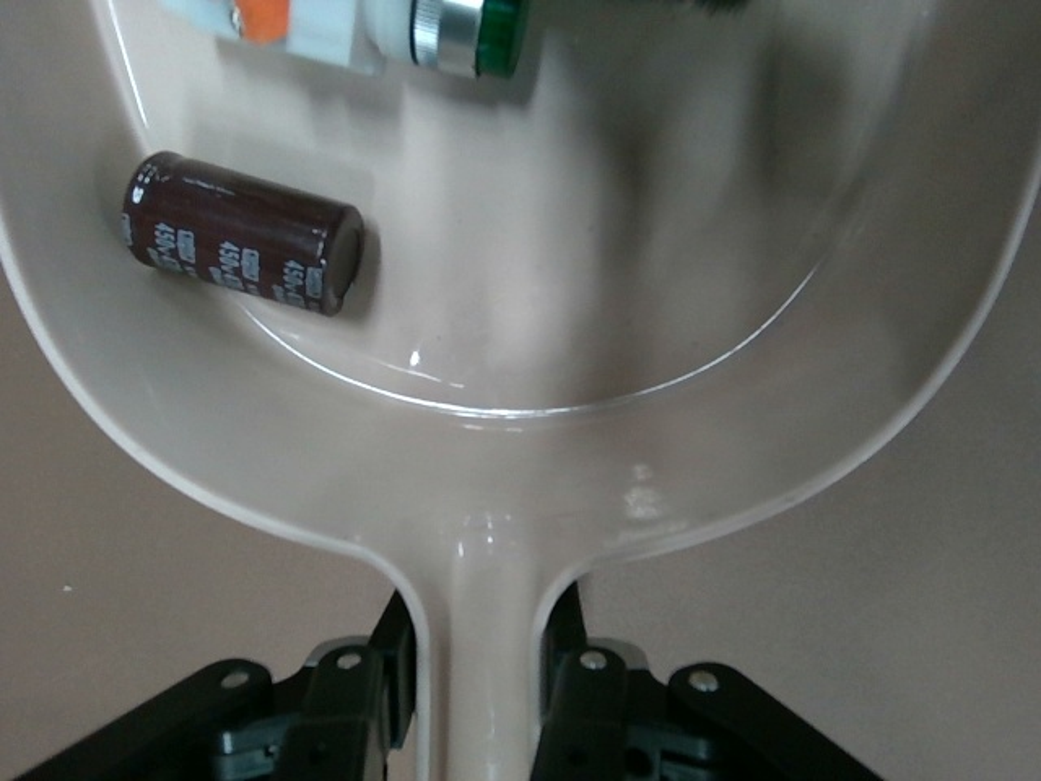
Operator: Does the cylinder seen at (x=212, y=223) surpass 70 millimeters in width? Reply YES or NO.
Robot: NO
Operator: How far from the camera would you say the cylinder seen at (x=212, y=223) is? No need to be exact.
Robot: 16 centimeters
